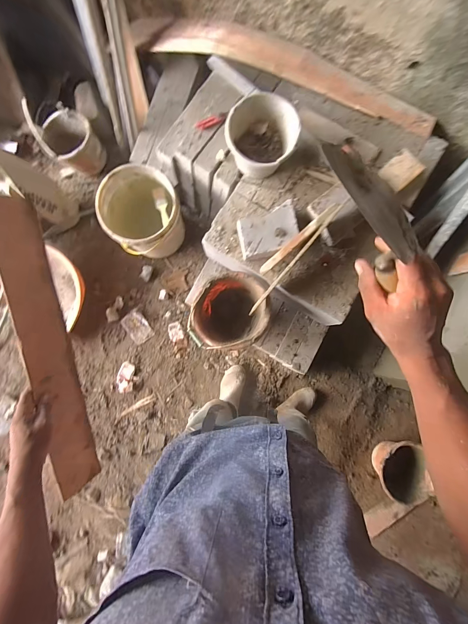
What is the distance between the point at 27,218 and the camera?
1.777ft

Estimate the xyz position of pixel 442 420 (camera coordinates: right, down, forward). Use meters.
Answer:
(0.236, 0.122, 0.325)

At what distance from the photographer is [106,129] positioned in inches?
57.67

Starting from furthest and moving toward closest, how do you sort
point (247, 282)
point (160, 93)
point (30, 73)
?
point (30, 73) → point (160, 93) → point (247, 282)

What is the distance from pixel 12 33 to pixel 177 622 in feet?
6.90

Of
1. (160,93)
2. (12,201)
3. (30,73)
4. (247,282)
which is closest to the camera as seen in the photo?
(12,201)

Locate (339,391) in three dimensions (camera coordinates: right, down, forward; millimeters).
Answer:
(509, 386, 1394)

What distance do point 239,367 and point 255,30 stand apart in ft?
4.58

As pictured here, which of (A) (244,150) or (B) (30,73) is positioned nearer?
(A) (244,150)

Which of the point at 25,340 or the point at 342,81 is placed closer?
the point at 25,340

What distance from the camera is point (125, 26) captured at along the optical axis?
1.12m

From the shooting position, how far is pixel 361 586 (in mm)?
208

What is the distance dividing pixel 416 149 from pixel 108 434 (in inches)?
71.19

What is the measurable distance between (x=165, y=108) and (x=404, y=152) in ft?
3.38

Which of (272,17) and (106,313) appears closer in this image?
(272,17)

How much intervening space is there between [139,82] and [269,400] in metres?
1.57

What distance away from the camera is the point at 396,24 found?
3.047 feet

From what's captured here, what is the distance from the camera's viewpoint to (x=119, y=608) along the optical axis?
0.663ft

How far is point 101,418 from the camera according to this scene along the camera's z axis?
140.9 centimetres

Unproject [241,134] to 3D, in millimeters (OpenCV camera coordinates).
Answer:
(27, -638, 1033)

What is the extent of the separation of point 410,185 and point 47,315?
4.035 ft

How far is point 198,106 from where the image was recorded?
43.92 inches

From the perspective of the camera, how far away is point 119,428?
1396 mm
